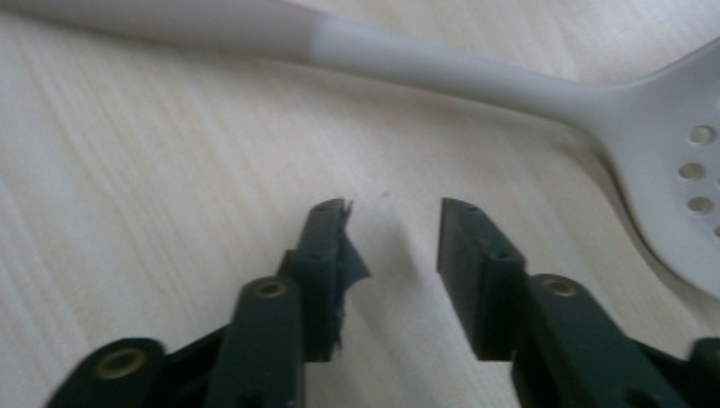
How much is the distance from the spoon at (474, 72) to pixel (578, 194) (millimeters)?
About 70 millimeters.
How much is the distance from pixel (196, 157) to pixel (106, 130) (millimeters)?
About 32 millimeters.
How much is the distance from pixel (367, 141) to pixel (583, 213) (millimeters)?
About 96 millimeters.
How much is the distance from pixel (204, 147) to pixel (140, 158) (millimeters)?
About 22 millimeters.
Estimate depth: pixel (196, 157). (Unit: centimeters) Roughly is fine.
Depth: 13 centimeters.
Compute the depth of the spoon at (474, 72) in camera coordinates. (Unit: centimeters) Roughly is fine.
That's 14 centimeters.
